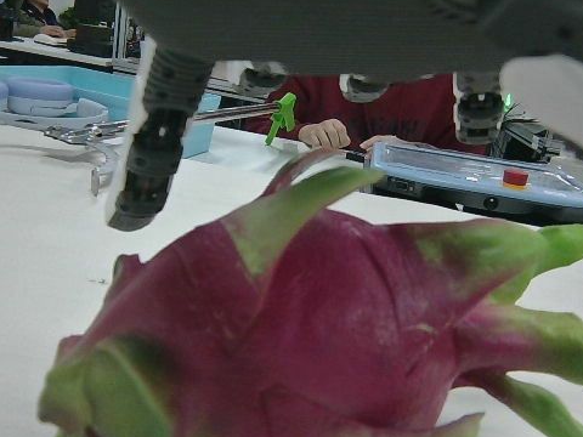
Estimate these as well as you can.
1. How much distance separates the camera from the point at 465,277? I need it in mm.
166 mm
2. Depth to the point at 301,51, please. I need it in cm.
9.2 cm
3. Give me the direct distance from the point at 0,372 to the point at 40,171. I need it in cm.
30.1 cm
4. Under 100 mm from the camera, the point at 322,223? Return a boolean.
false
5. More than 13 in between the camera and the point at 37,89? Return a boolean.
true
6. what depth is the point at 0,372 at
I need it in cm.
23.8 cm
